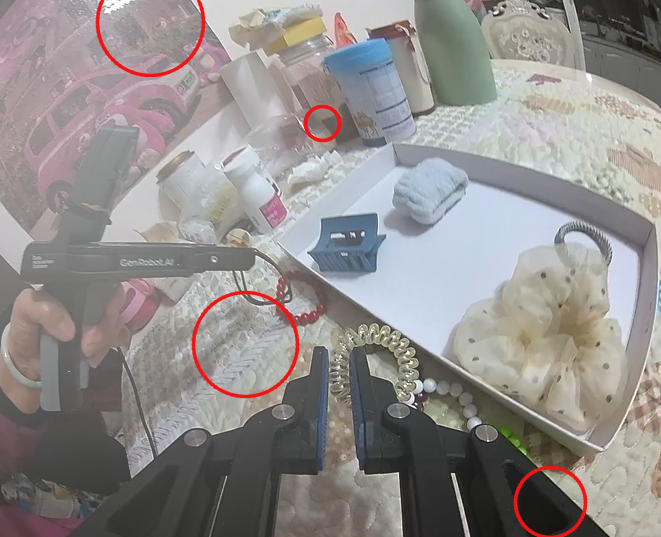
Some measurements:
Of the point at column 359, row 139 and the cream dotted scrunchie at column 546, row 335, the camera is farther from the point at column 359, row 139.
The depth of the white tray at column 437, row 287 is 22 centimetres.
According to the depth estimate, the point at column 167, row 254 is 15 centimetres from the camera.
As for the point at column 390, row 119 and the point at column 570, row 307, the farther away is the point at column 390, row 119.
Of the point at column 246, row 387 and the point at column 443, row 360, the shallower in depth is the point at column 443, row 360.
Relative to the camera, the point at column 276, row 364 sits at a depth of 24 centimetres.
